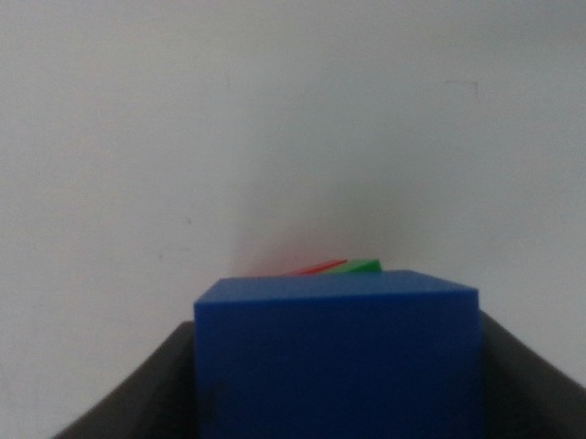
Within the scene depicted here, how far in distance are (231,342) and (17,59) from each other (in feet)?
0.711

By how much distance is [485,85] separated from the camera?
0.830 feet

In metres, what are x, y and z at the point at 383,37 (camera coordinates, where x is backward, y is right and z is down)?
(-0.256, 0.042, -0.085)

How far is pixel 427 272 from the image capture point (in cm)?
24.5

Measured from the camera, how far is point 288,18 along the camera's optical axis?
10.16 inches

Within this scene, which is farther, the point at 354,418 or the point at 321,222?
the point at 321,222

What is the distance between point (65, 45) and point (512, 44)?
0.206 meters

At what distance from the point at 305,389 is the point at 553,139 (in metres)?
0.202

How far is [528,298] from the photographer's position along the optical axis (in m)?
0.243

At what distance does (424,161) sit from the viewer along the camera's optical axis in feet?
0.821

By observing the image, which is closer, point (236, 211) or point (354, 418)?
point (354, 418)

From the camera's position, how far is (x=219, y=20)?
0.849ft

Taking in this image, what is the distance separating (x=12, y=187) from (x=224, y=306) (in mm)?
192

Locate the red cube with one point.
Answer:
(311, 268)

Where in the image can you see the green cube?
(361, 265)

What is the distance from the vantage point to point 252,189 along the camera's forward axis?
9.87 inches

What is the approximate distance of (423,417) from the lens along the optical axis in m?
0.102

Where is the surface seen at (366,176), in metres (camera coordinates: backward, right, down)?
(-0.250, 0.034, -0.020)
